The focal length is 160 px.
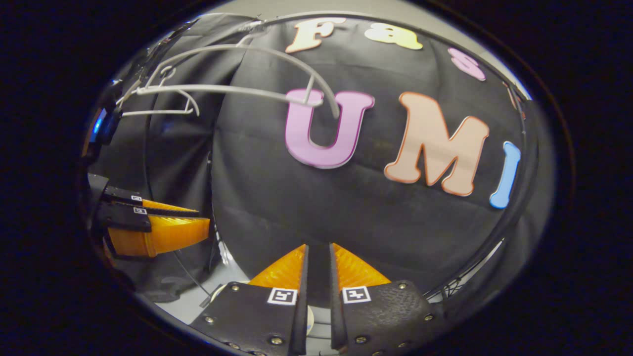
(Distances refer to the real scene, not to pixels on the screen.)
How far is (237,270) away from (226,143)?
109.7cm

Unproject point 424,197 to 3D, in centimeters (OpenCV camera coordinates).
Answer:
(34.1, 5.5, 42.3)

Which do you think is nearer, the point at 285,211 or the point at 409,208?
the point at 409,208

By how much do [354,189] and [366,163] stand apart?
0.333 feet

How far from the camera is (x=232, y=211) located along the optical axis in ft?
2.296

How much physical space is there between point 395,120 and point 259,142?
49.6 cm

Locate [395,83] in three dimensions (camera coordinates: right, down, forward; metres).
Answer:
(0.241, -0.350, 0.358)

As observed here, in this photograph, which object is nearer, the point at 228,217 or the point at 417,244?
the point at 417,244

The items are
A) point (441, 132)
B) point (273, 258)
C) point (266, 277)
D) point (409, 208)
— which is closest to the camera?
point (266, 277)

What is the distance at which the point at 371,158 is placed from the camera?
0.462 m

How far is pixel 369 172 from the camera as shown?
1.557ft

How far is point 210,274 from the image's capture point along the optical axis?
2.571ft

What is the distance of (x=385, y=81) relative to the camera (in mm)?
368

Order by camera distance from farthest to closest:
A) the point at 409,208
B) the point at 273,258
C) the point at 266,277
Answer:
1. the point at 273,258
2. the point at 409,208
3. the point at 266,277

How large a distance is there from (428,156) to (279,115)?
0.532m

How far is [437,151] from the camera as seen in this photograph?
0.360 meters

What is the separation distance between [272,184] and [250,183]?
11.2 centimetres

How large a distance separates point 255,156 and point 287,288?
61.0 cm

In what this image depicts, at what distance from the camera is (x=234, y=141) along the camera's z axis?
2.000 feet

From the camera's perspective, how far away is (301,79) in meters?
0.475

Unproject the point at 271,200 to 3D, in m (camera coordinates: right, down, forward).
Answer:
(-0.187, 0.082, 0.611)

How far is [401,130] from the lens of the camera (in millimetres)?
398

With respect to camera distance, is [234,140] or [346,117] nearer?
[346,117]
